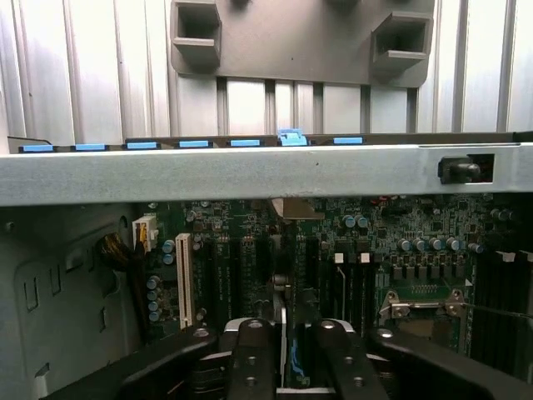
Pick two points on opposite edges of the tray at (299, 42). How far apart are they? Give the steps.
Actual size ~ 18.0 cm
Opposite edges: (171, 44), (430, 44)
Size in the image = 430 - 171 = 259 px
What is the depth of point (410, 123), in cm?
27.8
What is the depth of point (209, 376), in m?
0.095
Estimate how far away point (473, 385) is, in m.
0.076
